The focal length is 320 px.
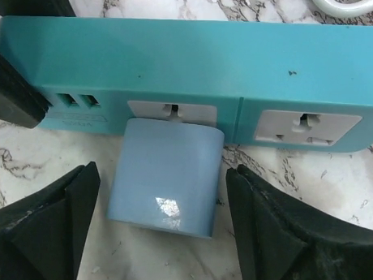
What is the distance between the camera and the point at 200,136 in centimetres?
12.2

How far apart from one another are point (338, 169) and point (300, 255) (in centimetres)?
9.6

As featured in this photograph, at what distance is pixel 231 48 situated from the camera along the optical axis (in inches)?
4.38

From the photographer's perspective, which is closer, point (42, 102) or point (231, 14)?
point (42, 102)

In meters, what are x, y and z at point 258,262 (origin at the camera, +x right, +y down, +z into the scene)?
(0.022, 0.038, 0.101)

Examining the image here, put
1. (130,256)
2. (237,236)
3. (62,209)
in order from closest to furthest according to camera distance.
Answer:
1. (62,209)
2. (237,236)
3. (130,256)

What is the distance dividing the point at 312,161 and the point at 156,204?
81 mm

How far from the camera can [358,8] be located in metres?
0.152

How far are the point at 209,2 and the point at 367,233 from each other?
13.8 cm

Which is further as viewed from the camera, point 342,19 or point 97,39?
point 342,19

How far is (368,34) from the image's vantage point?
0.369ft

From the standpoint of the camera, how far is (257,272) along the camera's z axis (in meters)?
0.102

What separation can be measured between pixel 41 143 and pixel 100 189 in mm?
42

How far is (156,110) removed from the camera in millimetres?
119

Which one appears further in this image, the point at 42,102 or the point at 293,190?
the point at 293,190

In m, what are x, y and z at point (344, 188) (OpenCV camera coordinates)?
(0.073, 0.022, 0.149)

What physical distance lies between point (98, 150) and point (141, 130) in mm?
49

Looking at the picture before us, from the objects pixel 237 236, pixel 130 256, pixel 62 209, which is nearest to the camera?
pixel 62 209

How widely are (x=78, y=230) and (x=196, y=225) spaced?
0.046m

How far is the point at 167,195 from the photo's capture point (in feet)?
0.382

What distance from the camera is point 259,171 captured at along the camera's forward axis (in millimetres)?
154

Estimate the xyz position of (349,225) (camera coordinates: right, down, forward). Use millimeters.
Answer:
(40, 21, 80)

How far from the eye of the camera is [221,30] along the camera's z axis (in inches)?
4.48
